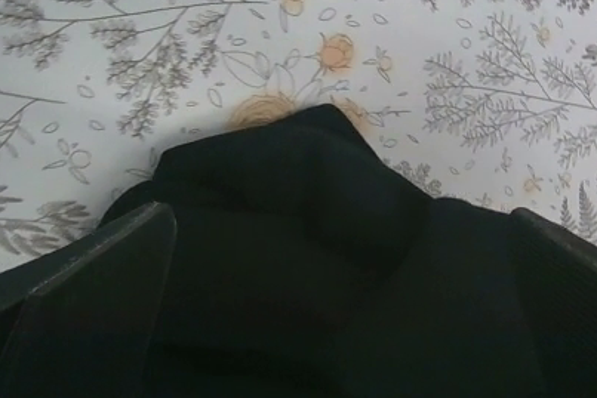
Measure how far the black cloth @ column 341, row 352 is from the gripper's fingertips. In centimetres, please. 7.1 centimeters
